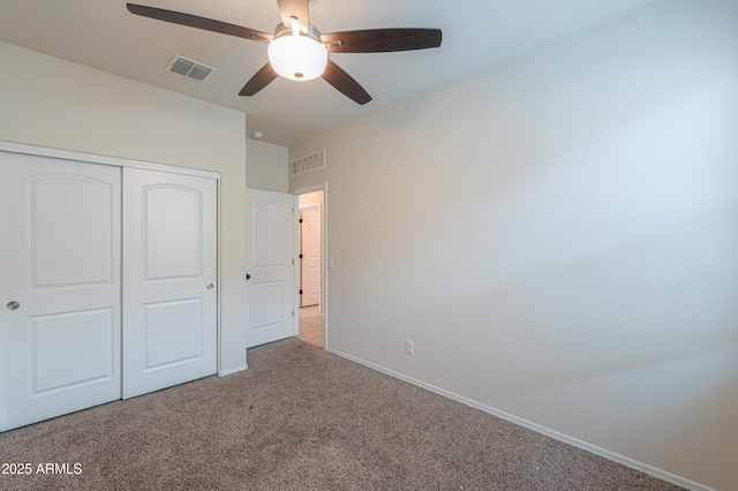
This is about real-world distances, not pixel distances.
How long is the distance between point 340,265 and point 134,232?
200cm

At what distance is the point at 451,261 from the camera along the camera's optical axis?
2.68m

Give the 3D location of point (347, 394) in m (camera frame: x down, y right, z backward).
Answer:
(1.33, -0.19, -2.74)

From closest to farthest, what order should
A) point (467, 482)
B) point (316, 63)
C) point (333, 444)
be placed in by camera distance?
point (316, 63)
point (467, 482)
point (333, 444)

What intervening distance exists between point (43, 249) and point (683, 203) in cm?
424

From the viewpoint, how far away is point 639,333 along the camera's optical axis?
1.85 meters

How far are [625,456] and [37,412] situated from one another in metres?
4.05

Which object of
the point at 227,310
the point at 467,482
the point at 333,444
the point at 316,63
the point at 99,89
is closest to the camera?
the point at 316,63

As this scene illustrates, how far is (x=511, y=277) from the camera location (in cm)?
234

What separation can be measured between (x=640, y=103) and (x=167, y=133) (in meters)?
3.61

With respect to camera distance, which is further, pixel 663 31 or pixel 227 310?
pixel 227 310

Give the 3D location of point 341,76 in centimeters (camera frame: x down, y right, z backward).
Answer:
(-100, -16, -182)

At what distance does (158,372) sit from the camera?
2.80 metres

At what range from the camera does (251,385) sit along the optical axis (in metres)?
2.91

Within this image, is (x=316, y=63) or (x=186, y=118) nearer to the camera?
(x=316, y=63)

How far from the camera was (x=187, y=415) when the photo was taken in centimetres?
240

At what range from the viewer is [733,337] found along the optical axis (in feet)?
5.29

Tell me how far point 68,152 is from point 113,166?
10.9 inches

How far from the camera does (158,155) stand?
277 centimetres

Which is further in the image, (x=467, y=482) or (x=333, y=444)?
(x=333, y=444)

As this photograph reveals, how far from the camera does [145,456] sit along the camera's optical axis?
1936 mm

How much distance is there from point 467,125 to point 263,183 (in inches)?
109

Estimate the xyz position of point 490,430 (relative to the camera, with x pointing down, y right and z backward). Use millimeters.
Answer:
(1344, 884, -2230)
